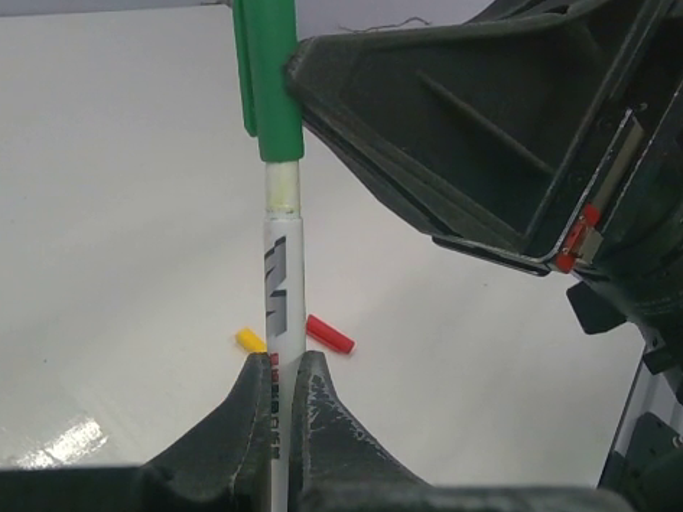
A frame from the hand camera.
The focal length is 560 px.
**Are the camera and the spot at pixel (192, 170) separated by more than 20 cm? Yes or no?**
yes

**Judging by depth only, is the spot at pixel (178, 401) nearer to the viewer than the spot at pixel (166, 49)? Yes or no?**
yes

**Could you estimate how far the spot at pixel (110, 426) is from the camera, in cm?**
31.6 cm

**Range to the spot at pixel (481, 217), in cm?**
15.1 cm

